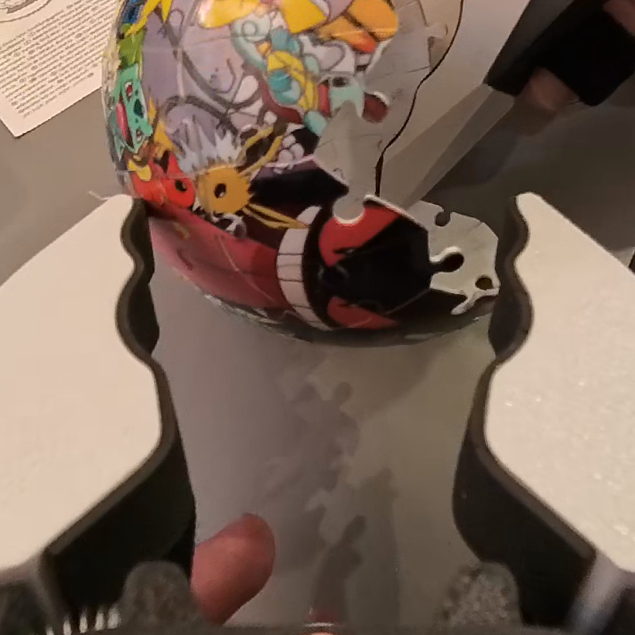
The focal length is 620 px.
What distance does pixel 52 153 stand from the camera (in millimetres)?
249

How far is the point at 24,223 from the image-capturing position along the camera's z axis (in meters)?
0.236

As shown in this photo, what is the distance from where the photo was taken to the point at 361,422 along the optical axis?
0.647 feet

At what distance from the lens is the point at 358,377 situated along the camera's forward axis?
202 millimetres

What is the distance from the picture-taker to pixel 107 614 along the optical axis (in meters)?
0.074

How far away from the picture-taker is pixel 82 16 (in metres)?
0.279
